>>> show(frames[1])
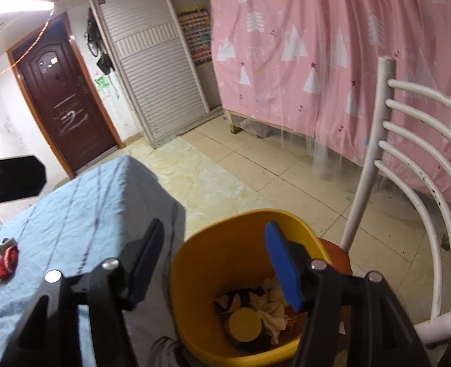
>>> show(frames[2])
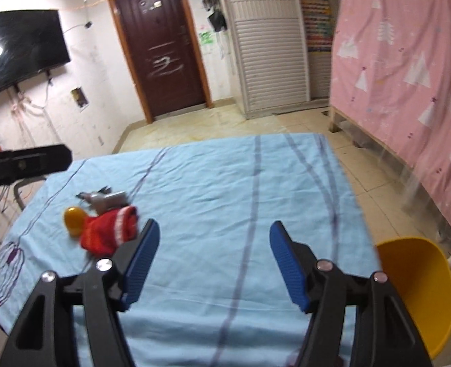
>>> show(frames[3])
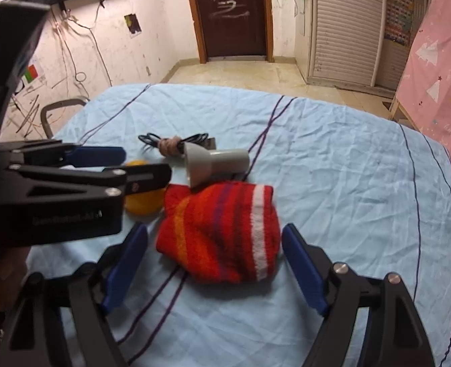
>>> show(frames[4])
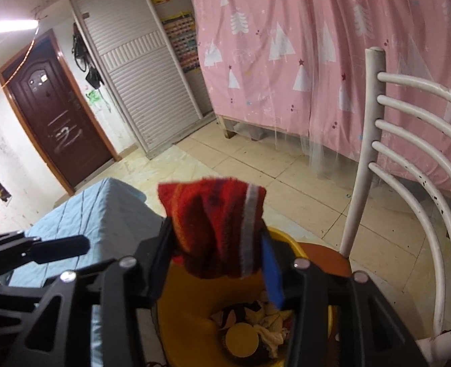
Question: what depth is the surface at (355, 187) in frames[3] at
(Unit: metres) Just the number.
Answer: 0.14

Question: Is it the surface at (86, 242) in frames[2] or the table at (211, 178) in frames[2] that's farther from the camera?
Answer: table at (211, 178) in frames[2]

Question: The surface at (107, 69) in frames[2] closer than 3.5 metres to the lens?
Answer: yep

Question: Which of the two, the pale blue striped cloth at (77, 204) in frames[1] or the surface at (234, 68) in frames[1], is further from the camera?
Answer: surface at (234, 68) in frames[1]

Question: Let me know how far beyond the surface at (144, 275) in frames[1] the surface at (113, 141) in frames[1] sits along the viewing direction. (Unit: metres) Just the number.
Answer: 2.31

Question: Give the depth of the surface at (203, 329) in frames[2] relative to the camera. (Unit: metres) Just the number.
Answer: 0.12

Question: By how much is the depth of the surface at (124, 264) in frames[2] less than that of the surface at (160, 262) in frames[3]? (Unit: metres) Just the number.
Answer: 0.05

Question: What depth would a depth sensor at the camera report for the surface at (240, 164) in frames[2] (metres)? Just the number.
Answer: 0.27

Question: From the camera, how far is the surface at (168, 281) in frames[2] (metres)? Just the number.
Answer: 0.16

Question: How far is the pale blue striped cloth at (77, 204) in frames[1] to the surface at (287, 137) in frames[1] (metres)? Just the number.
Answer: 1.29

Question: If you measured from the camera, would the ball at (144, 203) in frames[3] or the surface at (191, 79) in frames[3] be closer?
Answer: ball at (144, 203) in frames[3]

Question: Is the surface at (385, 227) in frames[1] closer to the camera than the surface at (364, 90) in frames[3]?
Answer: yep

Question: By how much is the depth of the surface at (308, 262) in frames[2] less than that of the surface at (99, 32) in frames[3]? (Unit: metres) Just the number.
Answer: 0.79

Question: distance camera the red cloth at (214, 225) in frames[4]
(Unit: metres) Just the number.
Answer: 0.10

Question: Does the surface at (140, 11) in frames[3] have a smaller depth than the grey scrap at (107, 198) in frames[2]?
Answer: nope

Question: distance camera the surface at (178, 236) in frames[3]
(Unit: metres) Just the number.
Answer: 0.12

